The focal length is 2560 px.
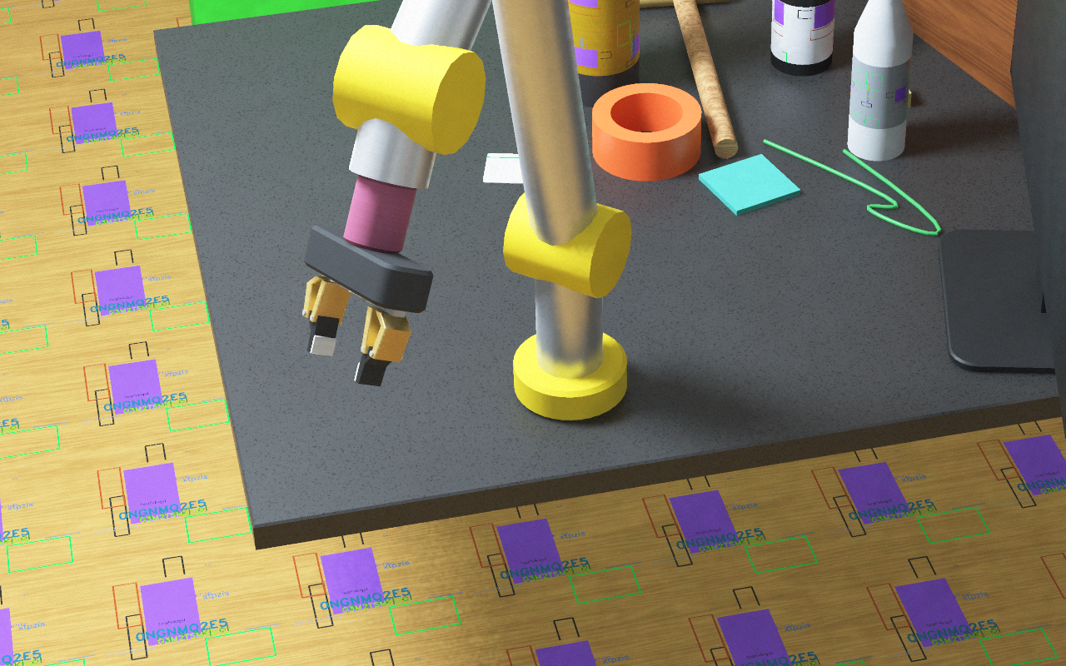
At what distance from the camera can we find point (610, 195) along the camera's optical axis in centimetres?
264.5

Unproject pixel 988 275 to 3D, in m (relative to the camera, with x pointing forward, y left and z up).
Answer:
(2.504, -0.444, 0.057)

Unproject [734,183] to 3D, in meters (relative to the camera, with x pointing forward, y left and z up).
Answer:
(2.646, -0.208, 0.154)

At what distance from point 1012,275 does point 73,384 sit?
155.6cm

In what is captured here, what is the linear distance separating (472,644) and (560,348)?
0.911 m

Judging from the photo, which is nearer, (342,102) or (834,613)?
(342,102)

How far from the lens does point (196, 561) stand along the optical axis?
3.290 meters

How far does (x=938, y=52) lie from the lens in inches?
112.22

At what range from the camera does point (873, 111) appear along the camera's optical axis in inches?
104.19

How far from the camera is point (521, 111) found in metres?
2.147

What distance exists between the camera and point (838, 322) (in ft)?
8.091

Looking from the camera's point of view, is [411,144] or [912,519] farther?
[912,519]

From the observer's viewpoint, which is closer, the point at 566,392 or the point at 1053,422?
the point at 566,392

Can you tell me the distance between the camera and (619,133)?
8.691 feet

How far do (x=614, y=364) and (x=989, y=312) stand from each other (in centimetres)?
37.6

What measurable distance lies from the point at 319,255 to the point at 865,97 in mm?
844

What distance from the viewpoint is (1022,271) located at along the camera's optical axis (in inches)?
98.68

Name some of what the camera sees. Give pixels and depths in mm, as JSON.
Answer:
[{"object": "tile", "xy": [749, 184], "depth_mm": 2644}]
